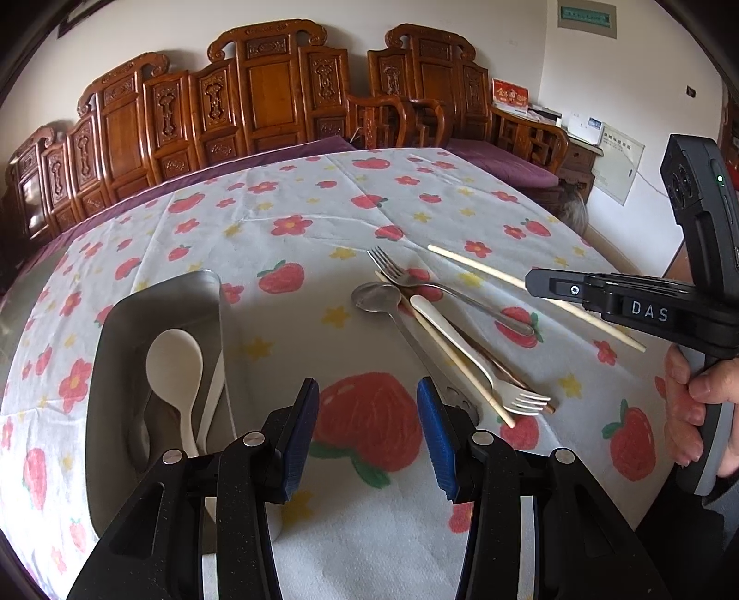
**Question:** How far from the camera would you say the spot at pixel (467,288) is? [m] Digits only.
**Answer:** 0.278

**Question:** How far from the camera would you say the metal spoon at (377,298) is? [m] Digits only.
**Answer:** 0.264

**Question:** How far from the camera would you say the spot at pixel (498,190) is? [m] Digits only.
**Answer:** 0.472

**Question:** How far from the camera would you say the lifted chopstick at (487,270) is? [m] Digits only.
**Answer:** 0.293

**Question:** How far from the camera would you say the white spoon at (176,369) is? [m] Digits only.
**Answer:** 0.180

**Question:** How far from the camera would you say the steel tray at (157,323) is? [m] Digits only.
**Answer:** 0.215

